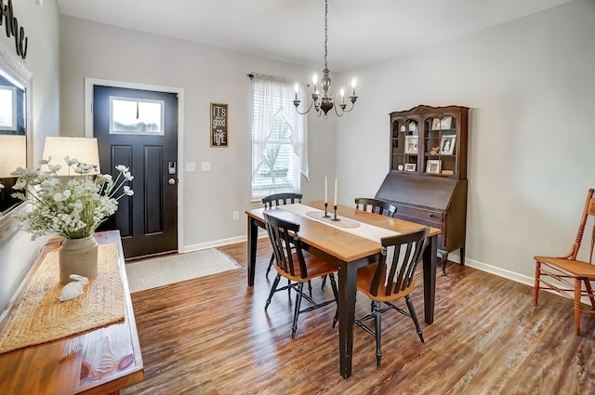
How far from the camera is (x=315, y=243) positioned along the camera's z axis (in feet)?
7.04

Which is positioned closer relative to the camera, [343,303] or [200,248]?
[343,303]

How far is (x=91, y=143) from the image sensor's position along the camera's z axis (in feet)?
7.96

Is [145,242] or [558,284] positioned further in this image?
[145,242]

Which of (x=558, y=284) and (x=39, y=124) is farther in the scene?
(x=558, y=284)

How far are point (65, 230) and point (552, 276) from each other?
343 cm

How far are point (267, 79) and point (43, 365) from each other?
4312 mm

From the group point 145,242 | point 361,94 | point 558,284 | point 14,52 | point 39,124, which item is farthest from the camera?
point 361,94

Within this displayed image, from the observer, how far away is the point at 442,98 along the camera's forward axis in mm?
3984

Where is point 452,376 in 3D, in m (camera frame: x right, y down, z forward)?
(0.94, 1.08, 1.98)

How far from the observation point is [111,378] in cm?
89

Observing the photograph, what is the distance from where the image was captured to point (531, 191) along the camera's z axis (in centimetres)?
330

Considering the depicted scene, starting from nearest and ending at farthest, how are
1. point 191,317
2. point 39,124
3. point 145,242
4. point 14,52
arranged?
point 14,52 < point 39,124 < point 191,317 < point 145,242

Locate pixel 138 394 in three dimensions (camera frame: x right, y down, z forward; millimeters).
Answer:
(-885, 1094, 1820)

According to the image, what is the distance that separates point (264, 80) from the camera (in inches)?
183

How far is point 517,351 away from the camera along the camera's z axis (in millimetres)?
2223

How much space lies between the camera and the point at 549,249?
10.5ft

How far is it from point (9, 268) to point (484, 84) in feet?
13.9

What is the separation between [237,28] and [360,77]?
7.18 ft

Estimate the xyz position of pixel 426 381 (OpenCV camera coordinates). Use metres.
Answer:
(0.76, 1.09, 1.94)

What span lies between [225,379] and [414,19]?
358 centimetres

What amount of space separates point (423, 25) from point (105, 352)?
12.7 feet

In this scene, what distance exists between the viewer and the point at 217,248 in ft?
14.5
